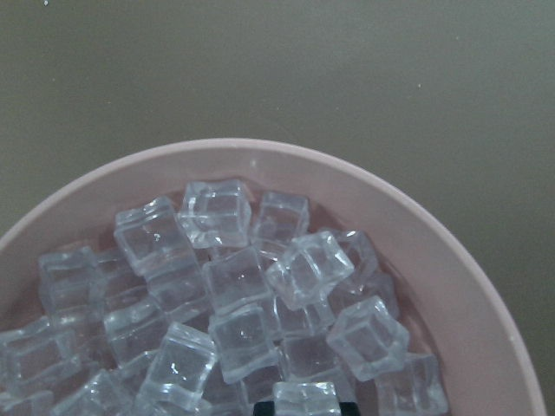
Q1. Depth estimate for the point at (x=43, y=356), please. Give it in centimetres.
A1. 15.0 cm

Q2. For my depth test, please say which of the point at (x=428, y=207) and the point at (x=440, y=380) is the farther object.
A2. the point at (x=428, y=207)

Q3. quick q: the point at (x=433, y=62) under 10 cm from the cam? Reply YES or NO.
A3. NO

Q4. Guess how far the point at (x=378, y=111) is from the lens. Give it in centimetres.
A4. 24.6 cm

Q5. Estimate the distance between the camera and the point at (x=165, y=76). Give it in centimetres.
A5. 25.9 cm

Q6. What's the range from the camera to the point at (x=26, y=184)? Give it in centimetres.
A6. 24.9 cm

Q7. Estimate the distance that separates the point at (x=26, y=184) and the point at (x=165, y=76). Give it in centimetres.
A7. 10.9 cm

